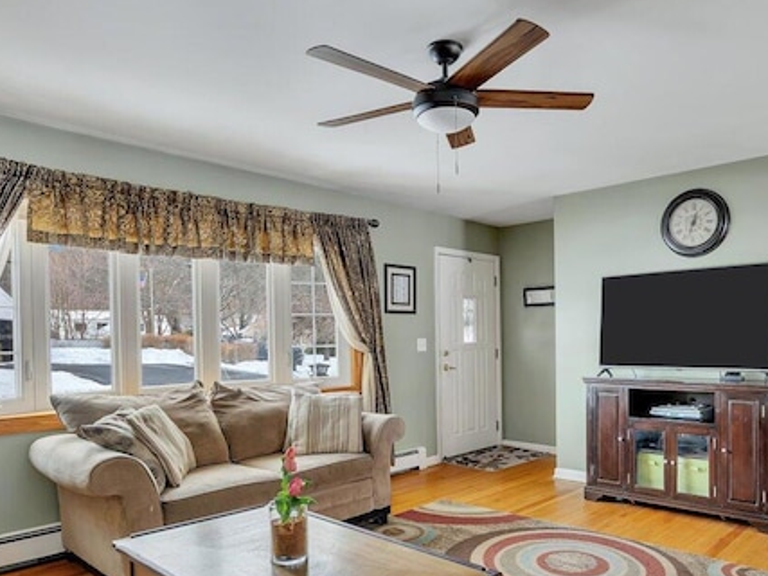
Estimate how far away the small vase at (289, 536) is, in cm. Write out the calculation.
Edges: (293, 509), (293, 567)
Physical span ≈ 18.8 cm
Apparent span = 567 - 509 = 58 px
Focal length ≈ 620 px
Distance from the camera = focal length * physical span / apparent span = 620 * 18.8 / 58 = 201.0 cm
